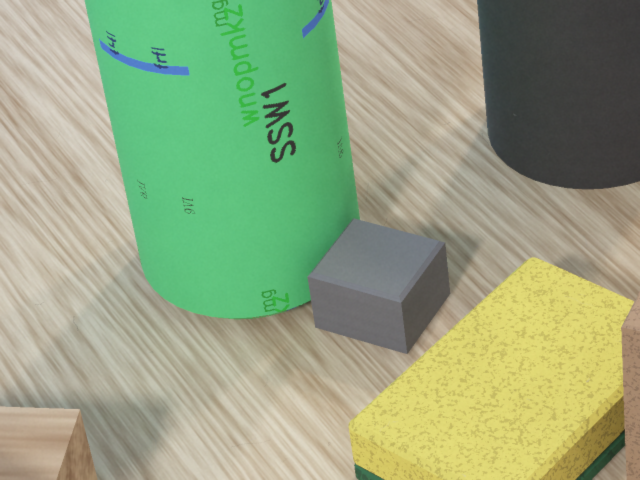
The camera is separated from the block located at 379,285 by 28.6 inches.
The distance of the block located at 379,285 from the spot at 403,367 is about 1.1 inches.
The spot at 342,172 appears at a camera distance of 29.2 inches.
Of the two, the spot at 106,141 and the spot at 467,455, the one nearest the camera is the spot at 467,455.
